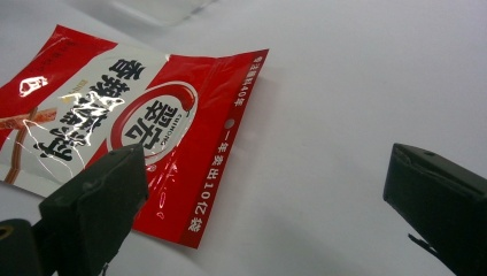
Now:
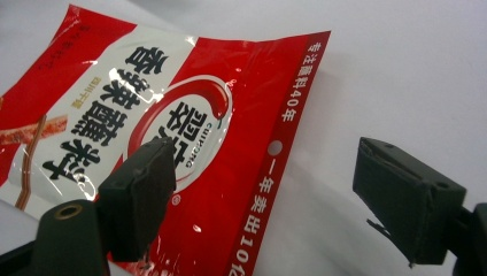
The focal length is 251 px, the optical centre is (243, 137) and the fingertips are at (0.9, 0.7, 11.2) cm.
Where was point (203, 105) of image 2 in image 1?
[174, 102]
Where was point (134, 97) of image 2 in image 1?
[116, 96]
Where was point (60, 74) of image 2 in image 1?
[50, 76]
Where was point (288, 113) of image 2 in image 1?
[239, 101]
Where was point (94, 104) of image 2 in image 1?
[81, 100]
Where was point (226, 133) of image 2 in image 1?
[192, 121]
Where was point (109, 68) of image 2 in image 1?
[95, 74]
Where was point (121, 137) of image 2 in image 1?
[104, 126]
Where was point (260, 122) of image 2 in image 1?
[218, 110]
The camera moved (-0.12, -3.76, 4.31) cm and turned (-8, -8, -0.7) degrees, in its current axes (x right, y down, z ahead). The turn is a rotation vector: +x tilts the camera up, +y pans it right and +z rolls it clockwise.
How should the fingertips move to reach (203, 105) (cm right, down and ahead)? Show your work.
In image 1: (174, 102)
Lens distortion: small
With the camera's turn undone = (174, 102) rotated by (8, 8, 0.7) degrees = (210, 66)
Parallax in y = 66 - 105 = -39 px
Pixels from centre = 66 - 137 = -71 px
Depth = (focal length * move down - pixels from centre * move ahead) / parallax = (251 * (-3.76) - (-71) * 4.31) / (-39) = (-943.76 - (-306.01)) / (-39) = -637.75 / (-39) = 16.4 cm
Right of the camera = (x - centre x) * depth / focal length = (203 - 243) * 16.4 / 251 = -2.6 cm
Down from the camera = (y - centre y) * depth / focal length = (105 - 137) * 16.4 / 251 = -2.1 cm
From the fingertips = (right, down, depth) - fingertips = (-2.6, -2.1, 16.4) - (0.9, 0.7, 11.2) = (-3.5, -2.8, 5.2) cm
Between the fingers? no
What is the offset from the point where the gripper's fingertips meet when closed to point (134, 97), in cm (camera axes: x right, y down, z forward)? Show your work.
In image 1: (116, 96)
Lens distortion: small
With the camera's turn undone = (116, 96) rotated by (8, 8, 0.7) degrees = (155, 61)
Parallax in y = 61 - 97 = -36 px
Pixels from centre = 61 - 137 = -76 px
Depth = (focal length * move down - pixels from centre * move ahead) / parallax = (251 * (-3.76) - (-76) * 4.31) / (-36) = (-943.76 - (-327.56)) / (-36) = -616.2 / (-36) = 17.1 cm
Right of the camera = (x - centre x) * depth / focal length = (134 - 243) * 17.1 / 251 = -7.4 cm
Down from the camera = (y - centre y) * depth / focal length = (97 - 137) * 17.1 / 251 = -2.7 cm
From the fingertips = (right, down, depth) - fingertips = (-7.4, -2.7, 17.1) - (0.9, 0.7, 11.2) = (-8.3, -3.4, 5.9) cm
Between the fingers? no
